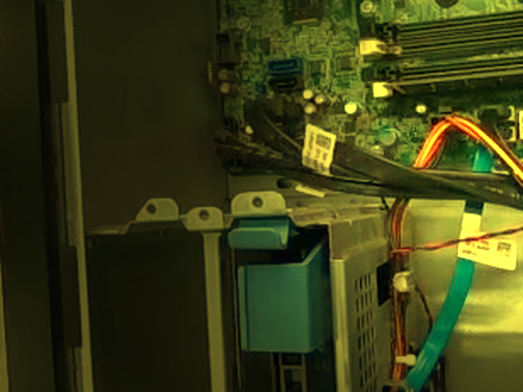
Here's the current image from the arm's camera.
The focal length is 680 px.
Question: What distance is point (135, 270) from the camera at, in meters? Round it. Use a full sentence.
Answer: In this image, the depth of point (135, 270) is roughly 0.28 metres.

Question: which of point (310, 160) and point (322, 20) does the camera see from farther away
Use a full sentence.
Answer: Comparing point (322, 20) and point (310, 160), the more distant object is point (322, 20).

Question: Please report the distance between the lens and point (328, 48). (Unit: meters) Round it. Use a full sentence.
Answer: In camera coordinates, point (328, 48) has a depth of 0.34 metres.

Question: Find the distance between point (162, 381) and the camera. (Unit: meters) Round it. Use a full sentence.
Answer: Looking through the camera, point (162, 381) is about 0.29 metres away.

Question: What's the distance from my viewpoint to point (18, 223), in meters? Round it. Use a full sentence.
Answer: The range from the camera to point (18, 223) is 0.21 metres.

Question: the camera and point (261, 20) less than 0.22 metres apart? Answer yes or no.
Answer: no

